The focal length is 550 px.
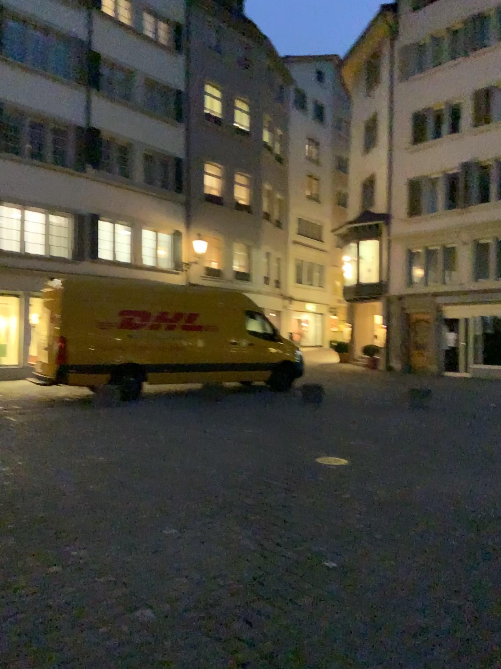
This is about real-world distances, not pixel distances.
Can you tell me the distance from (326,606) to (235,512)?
1.48 meters

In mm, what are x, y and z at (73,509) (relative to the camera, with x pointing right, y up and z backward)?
(-1313, -1356, -4117)

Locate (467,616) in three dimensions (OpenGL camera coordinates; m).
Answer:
(1.02, -1.35, -2.59)

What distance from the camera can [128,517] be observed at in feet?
13.0

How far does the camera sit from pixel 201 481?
4910 millimetres

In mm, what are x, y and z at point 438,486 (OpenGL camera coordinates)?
(1620, -1360, -4742)

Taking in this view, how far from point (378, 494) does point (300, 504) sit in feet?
2.33

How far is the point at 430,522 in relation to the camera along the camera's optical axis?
386 centimetres

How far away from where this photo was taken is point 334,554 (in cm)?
334

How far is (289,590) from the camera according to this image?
2863 mm

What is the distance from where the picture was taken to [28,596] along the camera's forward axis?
2.79 metres

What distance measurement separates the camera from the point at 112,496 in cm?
443

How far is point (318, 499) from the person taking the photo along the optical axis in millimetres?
4426

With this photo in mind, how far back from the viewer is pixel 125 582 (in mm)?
2938
